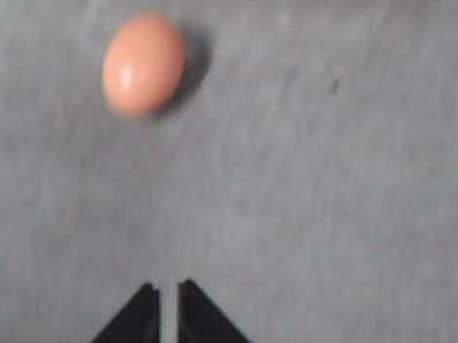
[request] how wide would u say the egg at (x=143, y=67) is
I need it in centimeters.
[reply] 4.2cm
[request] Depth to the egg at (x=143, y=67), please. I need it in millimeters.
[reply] 381mm
